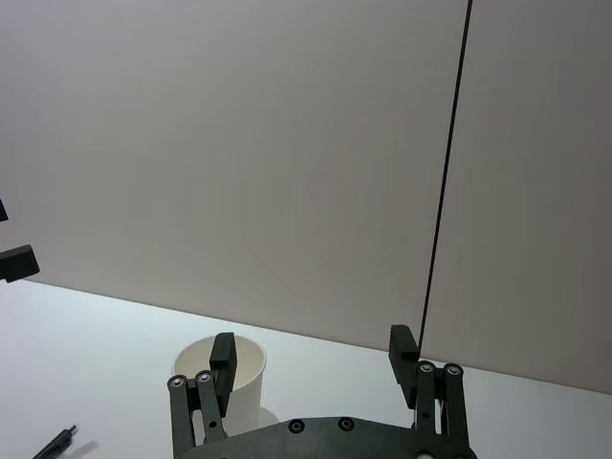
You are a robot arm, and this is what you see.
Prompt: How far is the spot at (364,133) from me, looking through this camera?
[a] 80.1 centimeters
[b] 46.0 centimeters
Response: [b] 46.0 centimeters

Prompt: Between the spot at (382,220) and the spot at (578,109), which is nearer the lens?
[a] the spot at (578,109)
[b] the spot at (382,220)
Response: [a] the spot at (578,109)

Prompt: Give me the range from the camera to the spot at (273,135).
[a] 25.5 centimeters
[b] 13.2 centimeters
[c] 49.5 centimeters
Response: [c] 49.5 centimeters

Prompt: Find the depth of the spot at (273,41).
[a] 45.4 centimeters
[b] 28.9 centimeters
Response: [a] 45.4 centimeters

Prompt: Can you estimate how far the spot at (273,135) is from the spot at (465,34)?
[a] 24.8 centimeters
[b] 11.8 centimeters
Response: [a] 24.8 centimeters

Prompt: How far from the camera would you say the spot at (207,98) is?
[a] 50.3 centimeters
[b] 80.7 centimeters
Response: [a] 50.3 centimeters

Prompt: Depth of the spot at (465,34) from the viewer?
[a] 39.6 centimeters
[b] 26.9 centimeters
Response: [a] 39.6 centimeters

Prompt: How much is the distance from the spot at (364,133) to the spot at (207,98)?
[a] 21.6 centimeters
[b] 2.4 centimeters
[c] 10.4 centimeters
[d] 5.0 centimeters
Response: [a] 21.6 centimeters

